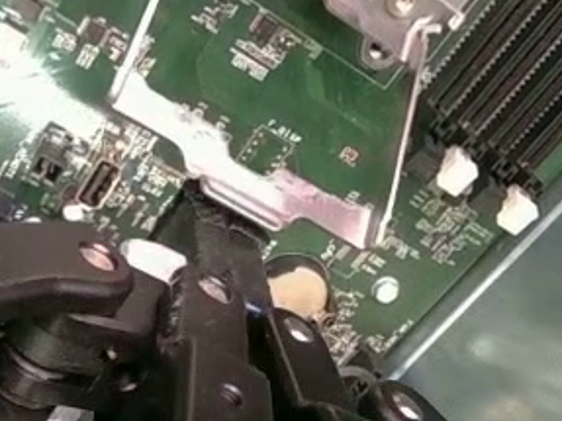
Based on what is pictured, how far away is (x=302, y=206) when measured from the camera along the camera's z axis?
210 mm

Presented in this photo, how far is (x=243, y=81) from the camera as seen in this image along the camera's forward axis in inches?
7.67

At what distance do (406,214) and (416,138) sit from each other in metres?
0.027

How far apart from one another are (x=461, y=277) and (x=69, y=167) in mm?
115

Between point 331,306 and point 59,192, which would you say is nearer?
point 59,192

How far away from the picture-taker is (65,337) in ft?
0.354

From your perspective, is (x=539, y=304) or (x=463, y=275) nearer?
(x=539, y=304)

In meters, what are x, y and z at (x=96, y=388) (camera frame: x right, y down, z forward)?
(-0.027, 0.027, 0.113)

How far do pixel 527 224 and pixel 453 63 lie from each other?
52mm

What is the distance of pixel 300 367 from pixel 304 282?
10.1 centimetres

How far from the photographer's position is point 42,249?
105mm

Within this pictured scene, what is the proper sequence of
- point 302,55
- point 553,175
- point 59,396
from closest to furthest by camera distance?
point 59,396
point 302,55
point 553,175

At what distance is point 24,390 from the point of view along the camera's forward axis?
10.5 cm

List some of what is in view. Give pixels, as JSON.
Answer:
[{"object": "cpu cover", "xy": [251, 185]}, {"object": "thin wire lever", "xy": [155, 0]}]

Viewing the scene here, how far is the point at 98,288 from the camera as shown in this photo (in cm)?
10.8

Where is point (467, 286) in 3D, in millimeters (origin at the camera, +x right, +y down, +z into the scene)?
(52, 22, 229)

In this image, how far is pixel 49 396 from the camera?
10.6 cm

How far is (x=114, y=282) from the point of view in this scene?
0.112 meters
